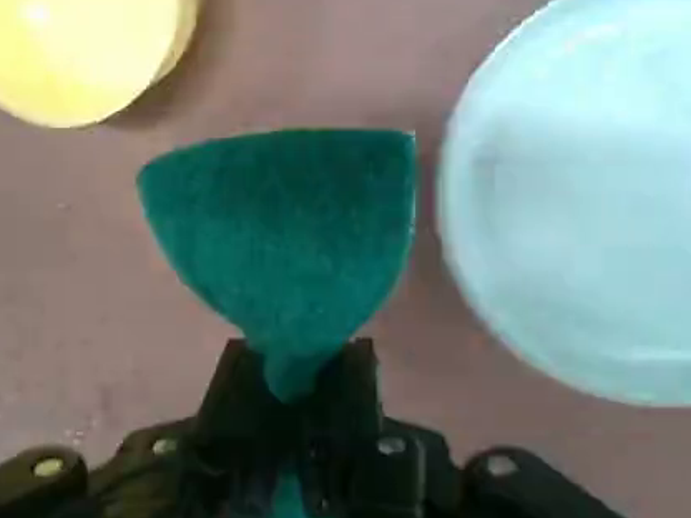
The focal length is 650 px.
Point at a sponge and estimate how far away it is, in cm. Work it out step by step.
Position in the image: (286, 226)
Edges: (171, 265), (404, 265)
Apparent span = 404 - 171 = 233 px
Real span: about 4.6 cm
Distance from the camera = focal length * real span / apparent span = 650 * 4.6 / 233 = 12.8 cm
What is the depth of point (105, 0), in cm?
30.8
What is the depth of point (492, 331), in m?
0.304
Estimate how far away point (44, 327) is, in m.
0.364
